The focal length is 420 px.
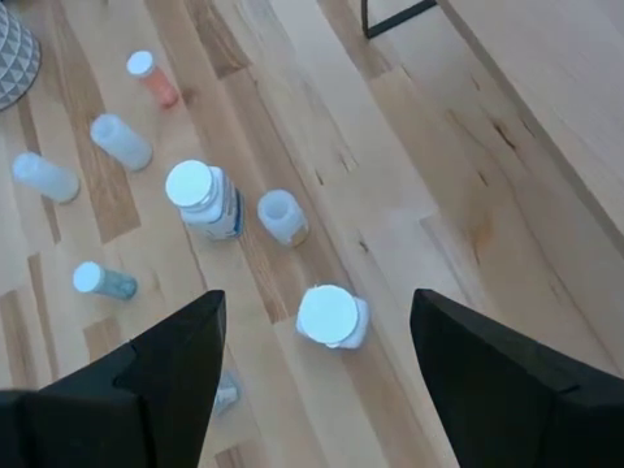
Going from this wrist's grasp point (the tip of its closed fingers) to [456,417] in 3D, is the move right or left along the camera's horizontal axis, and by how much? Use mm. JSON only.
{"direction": "right", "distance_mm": 26}

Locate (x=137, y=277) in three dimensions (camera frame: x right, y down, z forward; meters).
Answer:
(-0.173, 0.043, 0.404)

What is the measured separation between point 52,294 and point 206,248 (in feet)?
0.563

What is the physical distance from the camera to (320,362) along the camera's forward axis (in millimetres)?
356

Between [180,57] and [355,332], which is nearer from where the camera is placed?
[355,332]

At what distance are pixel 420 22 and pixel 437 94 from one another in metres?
0.085

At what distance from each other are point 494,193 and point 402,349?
0.510 feet

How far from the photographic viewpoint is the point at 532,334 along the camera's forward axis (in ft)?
1.111

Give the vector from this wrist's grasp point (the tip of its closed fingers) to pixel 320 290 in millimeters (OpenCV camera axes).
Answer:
(2, 19, 179)

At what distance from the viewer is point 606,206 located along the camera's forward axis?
21.4 cm

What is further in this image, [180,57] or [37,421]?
[180,57]

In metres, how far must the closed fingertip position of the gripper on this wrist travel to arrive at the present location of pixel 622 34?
0.241

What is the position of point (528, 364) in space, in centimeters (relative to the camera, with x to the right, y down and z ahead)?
(3.4, 2.1, 6.8)

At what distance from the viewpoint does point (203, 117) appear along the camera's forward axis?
44.1 centimetres

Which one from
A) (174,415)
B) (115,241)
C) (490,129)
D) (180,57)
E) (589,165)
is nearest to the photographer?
(174,415)

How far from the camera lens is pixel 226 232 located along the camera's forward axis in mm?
378

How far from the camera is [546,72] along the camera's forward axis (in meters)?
0.237

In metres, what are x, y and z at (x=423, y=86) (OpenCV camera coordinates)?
(0.106, -0.141, 0.411)

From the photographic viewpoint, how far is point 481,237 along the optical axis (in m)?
0.365

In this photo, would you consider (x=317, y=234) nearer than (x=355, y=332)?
No

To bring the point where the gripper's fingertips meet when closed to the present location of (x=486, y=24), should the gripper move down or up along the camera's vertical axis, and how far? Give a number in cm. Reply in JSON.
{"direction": "up", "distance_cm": 14.2}

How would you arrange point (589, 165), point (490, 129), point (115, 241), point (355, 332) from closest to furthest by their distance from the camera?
point (589, 165) → point (355, 332) → point (490, 129) → point (115, 241)

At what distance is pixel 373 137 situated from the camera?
404 millimetres

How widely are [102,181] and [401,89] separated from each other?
1.066 ft

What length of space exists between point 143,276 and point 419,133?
0.297 meters

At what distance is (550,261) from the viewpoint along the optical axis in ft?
1.152

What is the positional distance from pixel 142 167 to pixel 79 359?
0.666 ft
